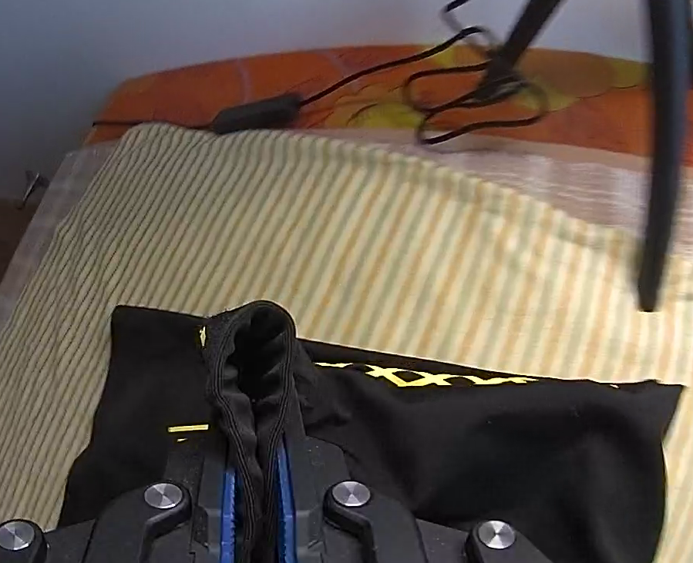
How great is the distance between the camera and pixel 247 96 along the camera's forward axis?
335 mm

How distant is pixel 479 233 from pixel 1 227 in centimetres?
123.9

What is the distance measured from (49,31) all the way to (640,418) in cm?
52.8

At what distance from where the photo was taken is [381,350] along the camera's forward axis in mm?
211

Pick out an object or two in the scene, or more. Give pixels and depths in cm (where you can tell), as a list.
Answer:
- cable [459,103]
- tripod [659,26]
- striped bedsheet [397,257]: 22.8 cm

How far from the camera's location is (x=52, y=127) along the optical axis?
54.7 centimetres

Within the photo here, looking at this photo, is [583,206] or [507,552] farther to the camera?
[583,206]

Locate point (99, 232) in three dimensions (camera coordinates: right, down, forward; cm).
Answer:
(-17.9, -3.7, 31.4)

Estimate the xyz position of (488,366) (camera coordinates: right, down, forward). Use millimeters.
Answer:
(61, 35, 194)

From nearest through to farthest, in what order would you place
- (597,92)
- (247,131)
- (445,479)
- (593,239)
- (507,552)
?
(507,552)
(445,479)
(593,239)
(597,92)
(247,131)

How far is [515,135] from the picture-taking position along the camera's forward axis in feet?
0.79

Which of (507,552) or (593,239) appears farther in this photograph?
(593,239)

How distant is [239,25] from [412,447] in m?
0.31

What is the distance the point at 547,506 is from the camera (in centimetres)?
15.9

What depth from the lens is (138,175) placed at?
326 millimetres

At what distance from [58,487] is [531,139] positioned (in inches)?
13.31

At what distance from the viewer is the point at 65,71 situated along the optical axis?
412mm

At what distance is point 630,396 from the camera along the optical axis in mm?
161
